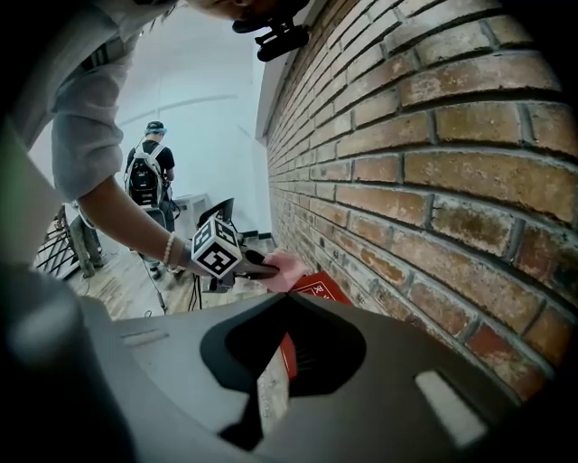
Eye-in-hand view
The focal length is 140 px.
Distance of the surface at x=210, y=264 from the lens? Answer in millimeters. 214 mm
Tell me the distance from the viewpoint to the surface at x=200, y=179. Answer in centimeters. 168.4 cm
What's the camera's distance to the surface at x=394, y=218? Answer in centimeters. 19.9 cm
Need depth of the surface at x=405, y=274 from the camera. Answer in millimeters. 182 mm
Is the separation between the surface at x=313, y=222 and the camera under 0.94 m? yep
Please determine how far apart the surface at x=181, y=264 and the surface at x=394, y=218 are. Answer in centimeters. 39.4 cm
